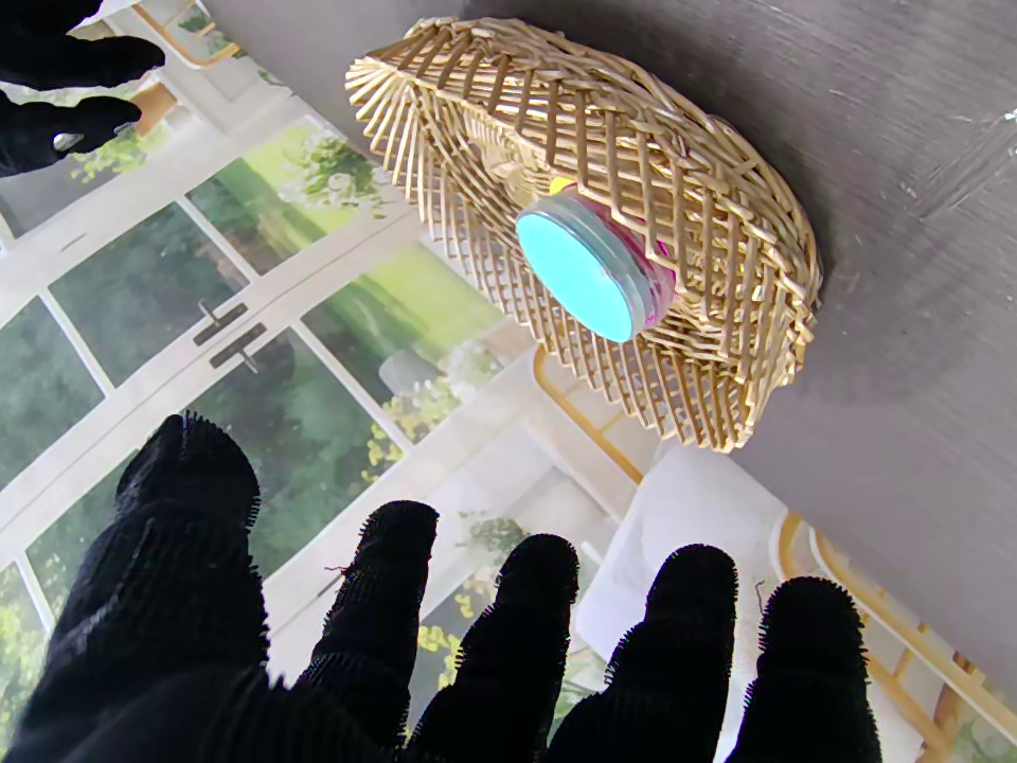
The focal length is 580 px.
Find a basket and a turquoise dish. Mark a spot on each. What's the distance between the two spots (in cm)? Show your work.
Basket: at (702, 224), depth: about 21.6 cm
Turquoise dish: at (578, 274), depth: about 29.9 cm
Gap across the image: about 2.9 cm
Depth gap = 29.9 - 21.6 = 8.3 cm
Total distance = sqrt(gap across the image^2 + depth gap^2) = sqrt(2.9^2 + 8.3^2) = 8.8 cm
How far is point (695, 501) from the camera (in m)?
0.526
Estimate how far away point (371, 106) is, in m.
0.368
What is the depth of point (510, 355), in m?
0.615
